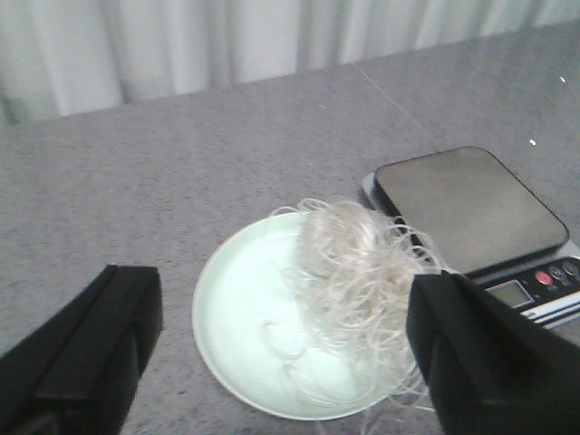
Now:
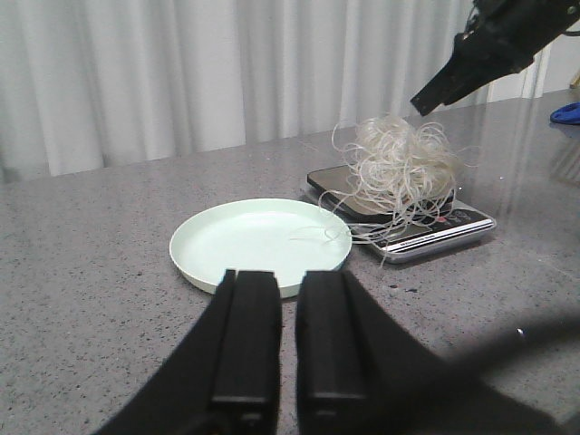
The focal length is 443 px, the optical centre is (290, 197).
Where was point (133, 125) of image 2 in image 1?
[158, 48]
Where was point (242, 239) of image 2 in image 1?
[292, 276]
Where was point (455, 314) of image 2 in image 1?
out of view
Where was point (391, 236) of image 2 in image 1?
hidden
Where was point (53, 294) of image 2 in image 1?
hidden
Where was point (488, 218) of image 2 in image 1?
out of view
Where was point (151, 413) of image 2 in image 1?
on the gripper
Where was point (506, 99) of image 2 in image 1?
out of view
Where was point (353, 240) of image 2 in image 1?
hidden
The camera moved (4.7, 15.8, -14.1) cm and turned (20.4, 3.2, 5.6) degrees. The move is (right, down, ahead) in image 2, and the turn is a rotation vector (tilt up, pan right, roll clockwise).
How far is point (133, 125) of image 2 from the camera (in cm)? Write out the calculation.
Same point in image 1: (158, 48)
Lens distortion: small
Without the rotation = (158, 48) rotated by (-20.4, -3.2, -5.6) degrees = (131, 224)
Shift in y = 224 - 125 = 99 px
Pixels from centre = 224 - 197 = 27 px
Depth = (focal length * move down - pixels from centre * move ahead) / shift = (443 * 15.8 - 27 * (-14.1)) / 99 = (6999.4 - (-380.7)) / 99 = 7380.1 / 99 = 74.5 cm
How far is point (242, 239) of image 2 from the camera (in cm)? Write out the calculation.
Same point in image 1: (292, 276)
Lens distortion: small
Without the rotation = (292, 276) rotated by (-20.4, -3.2, -5.6) degrees = (283, 459)
Shift in y = 459 - 239 = 220 px
Pixels from centre = 459 - 197 = 262 px
Depth = (focal length * move down - pixels from centre * move ahead) / shift = (443 * 15.8 - 262 * (-14.1)) / 220 = (6999.4 - (-3694.2)) / 220 = 10693.6 / 220 = 48.6 cm
